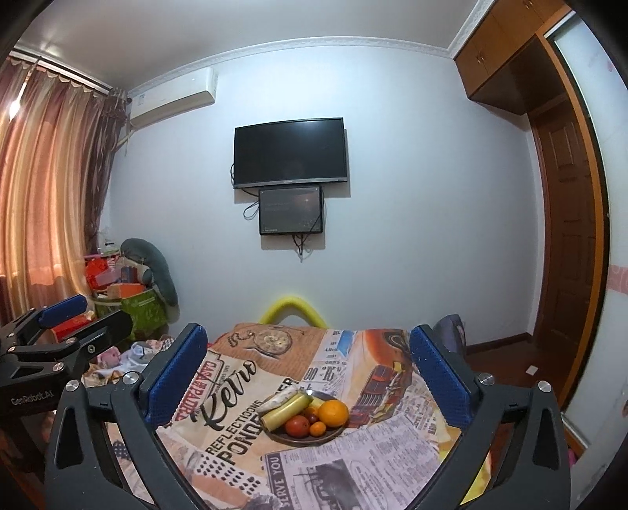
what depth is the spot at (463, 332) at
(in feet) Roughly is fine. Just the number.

4

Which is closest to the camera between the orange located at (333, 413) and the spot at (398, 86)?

orange located at (333, 413)

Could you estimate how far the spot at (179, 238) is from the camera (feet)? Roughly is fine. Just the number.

5

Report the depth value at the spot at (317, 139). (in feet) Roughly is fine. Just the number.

5

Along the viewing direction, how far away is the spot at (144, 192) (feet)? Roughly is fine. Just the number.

5

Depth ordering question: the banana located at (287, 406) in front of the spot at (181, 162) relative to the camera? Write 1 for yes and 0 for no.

1

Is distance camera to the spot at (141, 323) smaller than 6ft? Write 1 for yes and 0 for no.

1

